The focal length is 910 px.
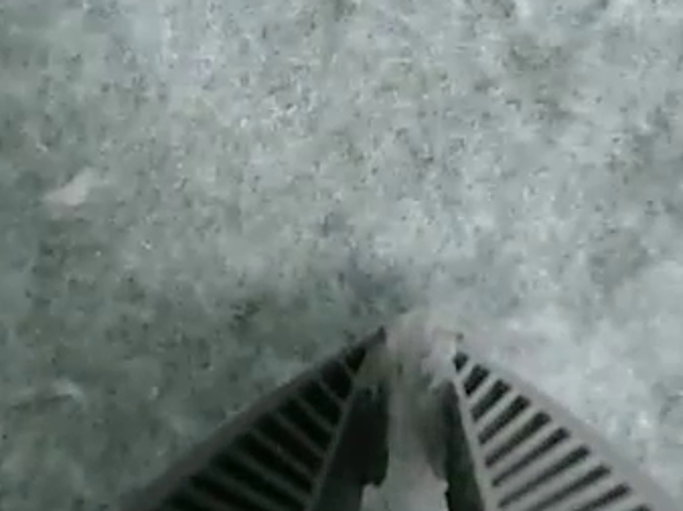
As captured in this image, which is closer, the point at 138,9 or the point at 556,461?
the point at 556,461

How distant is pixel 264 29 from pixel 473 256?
0.048m

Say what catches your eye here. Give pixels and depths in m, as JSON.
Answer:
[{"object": "grey carpet", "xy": [600, 35], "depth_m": 0.126}]

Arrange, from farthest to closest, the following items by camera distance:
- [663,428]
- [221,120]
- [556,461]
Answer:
[221,120] → [663,428] → [556,461]

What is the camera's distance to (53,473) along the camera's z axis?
14.7 cm

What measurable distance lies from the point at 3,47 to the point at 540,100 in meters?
0.087

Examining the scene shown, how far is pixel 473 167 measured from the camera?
13.1 centimetres

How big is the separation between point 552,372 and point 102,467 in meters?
0.070

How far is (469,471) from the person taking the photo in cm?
10.3

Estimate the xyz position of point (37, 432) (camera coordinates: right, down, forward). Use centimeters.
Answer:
(-4.6, 2.7, 14.8)

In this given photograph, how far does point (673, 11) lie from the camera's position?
0.124 meters

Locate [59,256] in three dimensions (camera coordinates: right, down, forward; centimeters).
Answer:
(-4.3, 0.0, 14.8)

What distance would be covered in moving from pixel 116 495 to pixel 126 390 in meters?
0.016

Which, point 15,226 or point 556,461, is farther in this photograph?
point 15,226

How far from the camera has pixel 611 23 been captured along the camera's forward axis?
12.6 centimetres

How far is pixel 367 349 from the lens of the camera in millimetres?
125

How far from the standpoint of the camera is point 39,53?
15.1 cm

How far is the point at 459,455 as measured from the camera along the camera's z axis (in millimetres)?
108
